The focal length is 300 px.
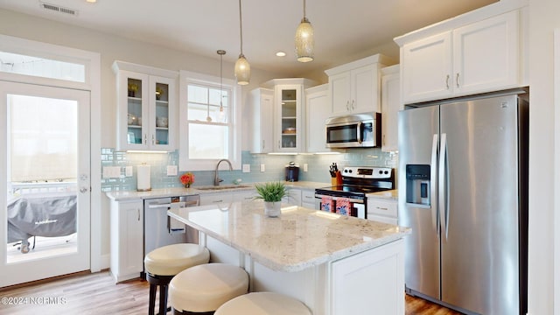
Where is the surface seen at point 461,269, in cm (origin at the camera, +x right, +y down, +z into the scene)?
(146, 90, 240)

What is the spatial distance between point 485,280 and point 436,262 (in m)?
0.36

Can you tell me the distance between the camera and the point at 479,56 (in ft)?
7.91

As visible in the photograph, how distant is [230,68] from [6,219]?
312 cm

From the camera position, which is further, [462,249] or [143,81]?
[143,81]

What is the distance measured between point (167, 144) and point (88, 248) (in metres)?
1.44

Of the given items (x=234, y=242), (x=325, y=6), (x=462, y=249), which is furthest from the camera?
(x=325, y=6)

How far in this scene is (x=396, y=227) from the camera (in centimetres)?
164

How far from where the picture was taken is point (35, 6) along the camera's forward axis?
2846 millimetres

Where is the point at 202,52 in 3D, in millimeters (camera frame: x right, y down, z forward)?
(-1050, -1417, 4059)

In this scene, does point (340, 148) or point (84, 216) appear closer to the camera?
point (84, 216)

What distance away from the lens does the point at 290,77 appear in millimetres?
5148

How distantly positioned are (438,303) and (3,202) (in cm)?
418

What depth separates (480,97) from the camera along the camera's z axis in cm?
248

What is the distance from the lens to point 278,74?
16.5ft

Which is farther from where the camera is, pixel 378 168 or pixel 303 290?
pixel 378 168

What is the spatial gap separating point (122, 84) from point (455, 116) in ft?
11.0

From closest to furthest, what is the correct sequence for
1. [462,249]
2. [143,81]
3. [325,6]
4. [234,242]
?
[234,242] → [462,249] → [325,6] → [143,81]

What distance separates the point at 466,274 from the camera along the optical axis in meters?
2.37

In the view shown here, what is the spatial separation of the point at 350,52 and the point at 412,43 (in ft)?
4.18

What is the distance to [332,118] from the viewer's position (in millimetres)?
4012

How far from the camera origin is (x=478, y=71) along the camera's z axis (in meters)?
2.42

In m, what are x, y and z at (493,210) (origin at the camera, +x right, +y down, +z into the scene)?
(1.59, 0.40, 2.23)
